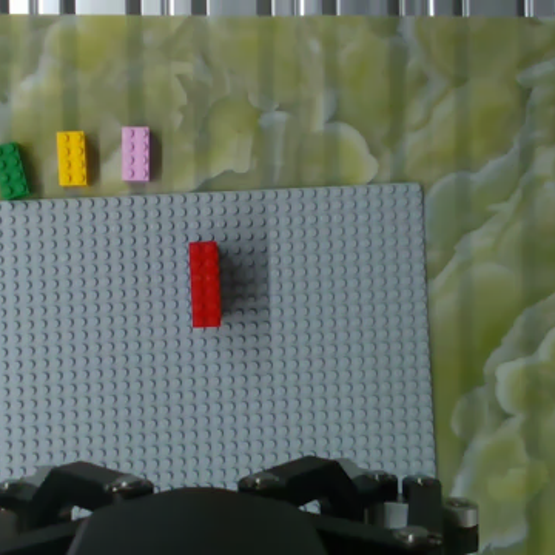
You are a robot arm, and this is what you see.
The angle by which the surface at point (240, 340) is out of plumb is 89 deg.
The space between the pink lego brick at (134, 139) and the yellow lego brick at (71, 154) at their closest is 2 centimetres.
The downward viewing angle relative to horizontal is 83 deg.
